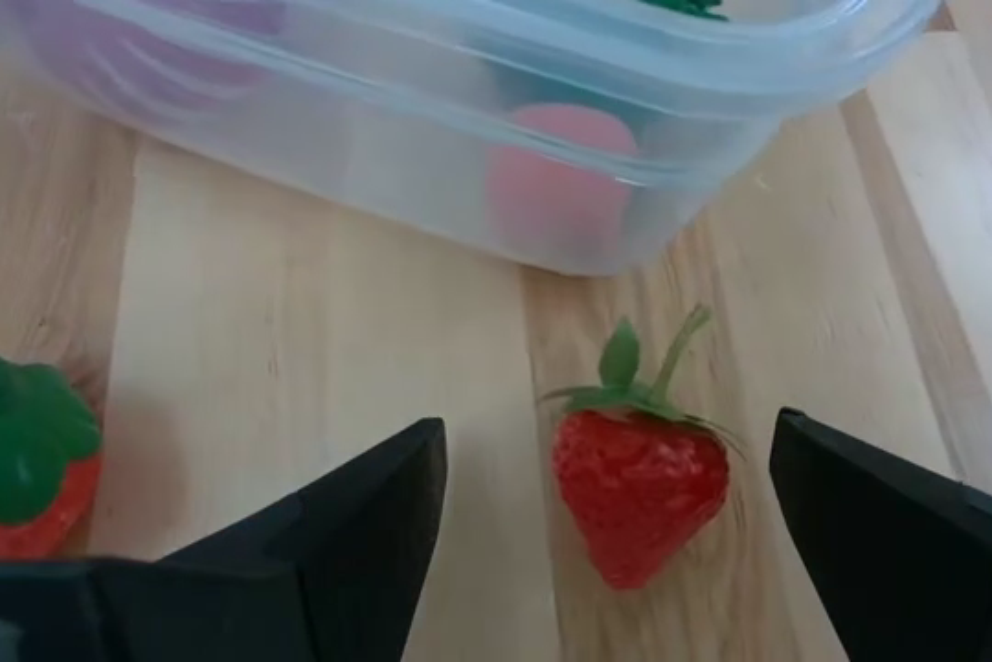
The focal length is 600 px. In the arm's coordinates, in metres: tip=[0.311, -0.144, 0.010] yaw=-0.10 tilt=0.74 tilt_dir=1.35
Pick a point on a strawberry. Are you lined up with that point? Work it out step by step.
Strawberry: at (640, 456)
Going straight down, the gripper lands at: (604, 441)
Gap right in the image ≈ 0.004 m
Gap up in the image ≈ -0.004 m
Image right, in the arm's axes = (cos(yaw), sin(yaw)) = (cos(-0.10), sin(-0.10)) = (0.995, -0.100)
Image up, in the arm's axes = (-sin(yaw), cos(yaw)) = (0.100, 0.995)
Move = gap right * image right + gap up * image up = 0.004 * (0.995, -0.100) + (-0.004) * (0.100, 0.995) = (0.004, -0.004) m
Goal = tip + move = (0.311, -0.144) + (0.004, -0.004) = (0.315, -0.148) m
Length of the move = sqrt(0.004^2 + (-0.004)^2) = 0.006 m
Lined up (within 0.02 m)? 0.006 < 0.02, so yes
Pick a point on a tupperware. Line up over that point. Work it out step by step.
Tupperware: at (537, 127)
Going straight down, the gripper lands at: (604, 441)
Gap right in the image ≈ -0.017 m
Gap up in the image ≈ 0.026 m
Image right, in the arm's axes = (cos(yaw), sin(yaw)) = (cos(-0.10), sin(-0.10)) = (0.995, -0.100)
Image up, in the arm's axes = (-sin(yaw), cos(yaw)) = (0.100, 0.995)
Move = gap right * image right + gap up * image up = -0.017 * (0.995, -0.100) + 0.026 * (0.100, 0.995) = (-0.014, 0.028) m
Goal = tip + move = (0.311, -0.144) + (-0.014, 0.028) = (0.297, -0.116) m
Length of the move = sqrt((-0.014)^2 + 0.028^2) = 0.031 m
Lined up to begin with (within 0.02 m)? 0.031 >= 0.02, so no
